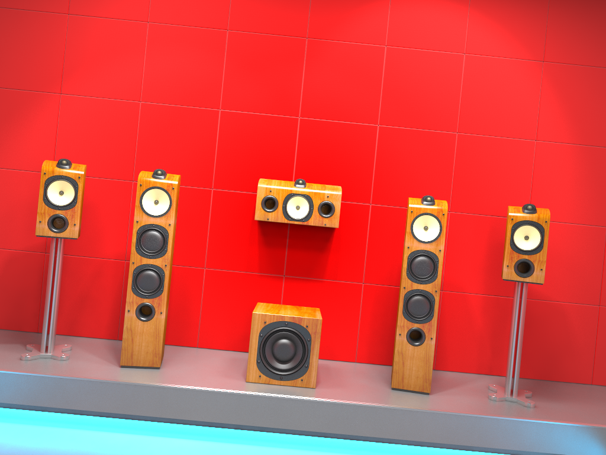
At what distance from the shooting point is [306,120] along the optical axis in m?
3.30

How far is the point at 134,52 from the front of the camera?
10.8 feet

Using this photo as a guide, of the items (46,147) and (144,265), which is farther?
(46,147)

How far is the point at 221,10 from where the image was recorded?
329 cm

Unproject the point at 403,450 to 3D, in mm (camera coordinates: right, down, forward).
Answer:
(503, 1118, 2633)

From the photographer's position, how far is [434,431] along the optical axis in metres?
2.51

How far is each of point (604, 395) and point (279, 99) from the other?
264cm

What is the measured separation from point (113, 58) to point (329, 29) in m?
1.37

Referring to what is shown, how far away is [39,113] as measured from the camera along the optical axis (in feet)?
10.8

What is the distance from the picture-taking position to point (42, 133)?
328 cm

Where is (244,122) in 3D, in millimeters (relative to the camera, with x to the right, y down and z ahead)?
(-366, -655, 3293)

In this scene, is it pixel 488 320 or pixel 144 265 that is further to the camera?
pixel 488 320

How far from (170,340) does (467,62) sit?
2.56m

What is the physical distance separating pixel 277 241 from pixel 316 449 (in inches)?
49.6

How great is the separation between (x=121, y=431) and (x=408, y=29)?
111 inches

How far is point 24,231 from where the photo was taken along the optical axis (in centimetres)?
328

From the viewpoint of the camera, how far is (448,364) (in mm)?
3307

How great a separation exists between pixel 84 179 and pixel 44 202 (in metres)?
0.25

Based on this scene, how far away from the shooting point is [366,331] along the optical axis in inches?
130

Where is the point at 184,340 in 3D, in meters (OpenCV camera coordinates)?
(-0.74, 0.71, 3.29)
